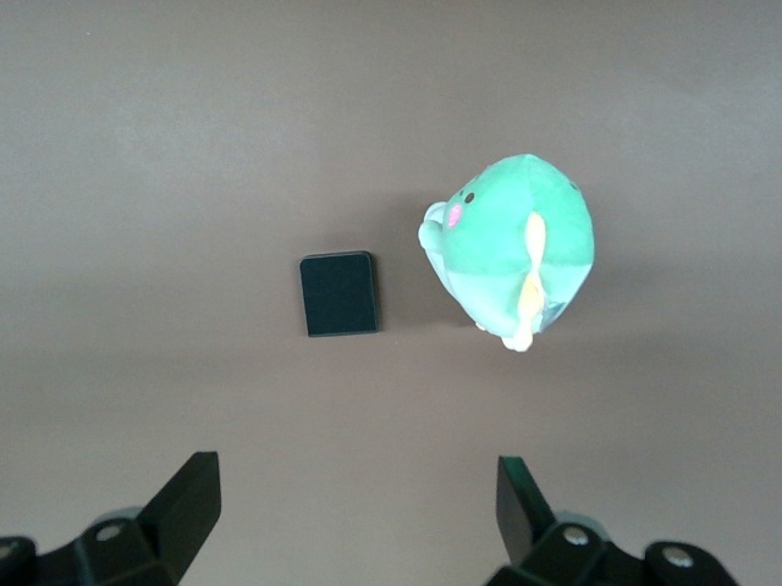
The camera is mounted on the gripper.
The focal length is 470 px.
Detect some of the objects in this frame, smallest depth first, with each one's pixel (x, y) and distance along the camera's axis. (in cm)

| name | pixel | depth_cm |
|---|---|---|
| turquoise plush toy | [513, 247] | 29.4 |
| black rectangular eraser | [339, 288] | 47.6 |

